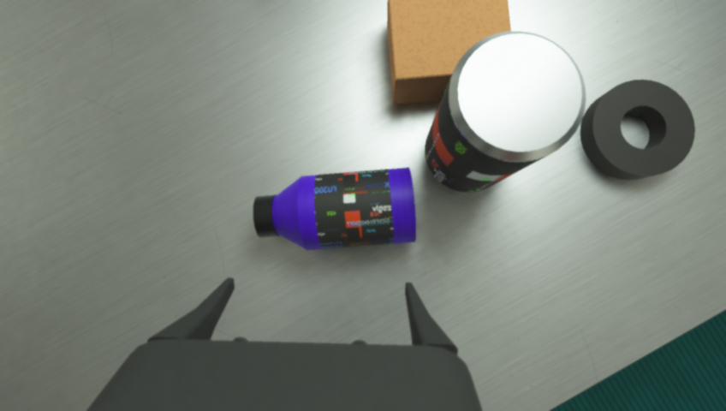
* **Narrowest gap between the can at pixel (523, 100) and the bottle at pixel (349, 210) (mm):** 17
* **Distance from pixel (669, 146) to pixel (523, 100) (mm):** 172
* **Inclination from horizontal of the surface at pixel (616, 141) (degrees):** 0
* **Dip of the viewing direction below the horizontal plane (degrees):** 84
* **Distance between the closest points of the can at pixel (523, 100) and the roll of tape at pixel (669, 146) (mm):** 54
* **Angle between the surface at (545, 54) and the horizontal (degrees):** 0
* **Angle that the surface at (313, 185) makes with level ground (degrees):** 38
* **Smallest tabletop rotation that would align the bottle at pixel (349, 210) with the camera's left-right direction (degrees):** 4
